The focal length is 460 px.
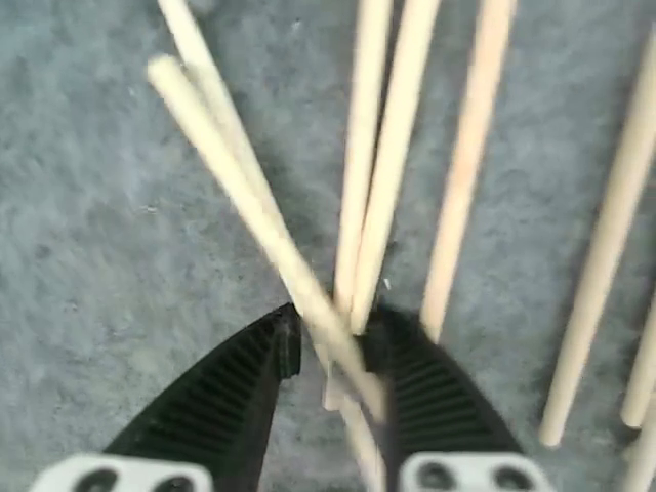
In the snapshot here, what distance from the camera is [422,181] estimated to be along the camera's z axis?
0.320 feet

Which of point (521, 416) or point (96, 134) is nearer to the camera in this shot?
point (96, 134)

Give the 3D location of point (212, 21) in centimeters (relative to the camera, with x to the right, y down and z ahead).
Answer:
(-2.4, -4.3, 8.8)

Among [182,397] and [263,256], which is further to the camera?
[263,256]

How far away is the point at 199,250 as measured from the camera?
0.115 m

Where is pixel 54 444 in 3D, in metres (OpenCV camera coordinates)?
(-0.102, 0.071, 0.167)

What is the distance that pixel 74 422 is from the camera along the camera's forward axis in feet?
0.520

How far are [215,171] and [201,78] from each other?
18 millimetres

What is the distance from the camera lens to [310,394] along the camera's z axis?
0.442 ft

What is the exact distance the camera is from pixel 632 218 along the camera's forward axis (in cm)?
9.5

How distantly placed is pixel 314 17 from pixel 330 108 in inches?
0.64

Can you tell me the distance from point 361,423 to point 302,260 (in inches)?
2.24

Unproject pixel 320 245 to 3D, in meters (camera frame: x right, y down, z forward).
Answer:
(-0.004, 0.000, 0.109)

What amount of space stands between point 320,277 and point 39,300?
8.3 cm

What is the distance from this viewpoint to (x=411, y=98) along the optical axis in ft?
0.285

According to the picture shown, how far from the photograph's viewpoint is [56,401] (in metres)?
0.154

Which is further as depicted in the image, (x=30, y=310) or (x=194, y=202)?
(x=30, y=310)

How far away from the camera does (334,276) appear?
0.112 meters

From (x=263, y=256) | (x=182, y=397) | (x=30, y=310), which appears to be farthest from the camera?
(x=30, y=310)

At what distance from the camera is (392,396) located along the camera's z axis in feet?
0.301

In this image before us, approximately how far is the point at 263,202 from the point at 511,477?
69 mm

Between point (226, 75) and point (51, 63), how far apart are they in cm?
3.8

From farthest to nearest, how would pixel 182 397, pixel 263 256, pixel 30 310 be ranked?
pixel 30 310 → pixel 263 256 → pixel 182 397
